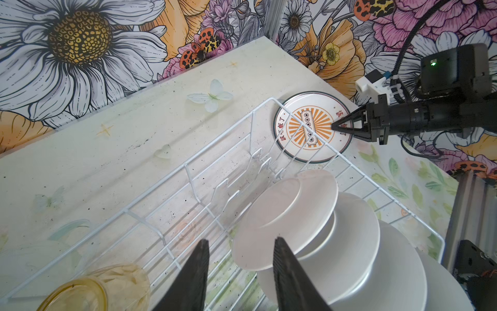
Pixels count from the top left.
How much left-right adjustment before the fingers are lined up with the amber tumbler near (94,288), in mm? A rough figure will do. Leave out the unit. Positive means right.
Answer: -146
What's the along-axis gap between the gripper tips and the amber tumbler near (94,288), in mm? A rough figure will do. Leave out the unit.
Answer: 38
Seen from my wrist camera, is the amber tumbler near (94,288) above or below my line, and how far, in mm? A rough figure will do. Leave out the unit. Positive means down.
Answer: 105
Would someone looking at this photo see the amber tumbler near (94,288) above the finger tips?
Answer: no
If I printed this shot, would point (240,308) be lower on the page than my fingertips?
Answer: yes
